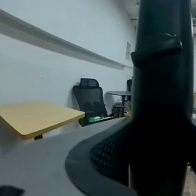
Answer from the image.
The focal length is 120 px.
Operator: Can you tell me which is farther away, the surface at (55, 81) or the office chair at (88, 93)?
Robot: office chair at (88, 93)
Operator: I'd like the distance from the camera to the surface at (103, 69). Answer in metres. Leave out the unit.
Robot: 2.81
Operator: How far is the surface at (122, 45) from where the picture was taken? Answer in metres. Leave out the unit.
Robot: 3.27
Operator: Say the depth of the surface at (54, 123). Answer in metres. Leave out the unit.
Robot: 0.99
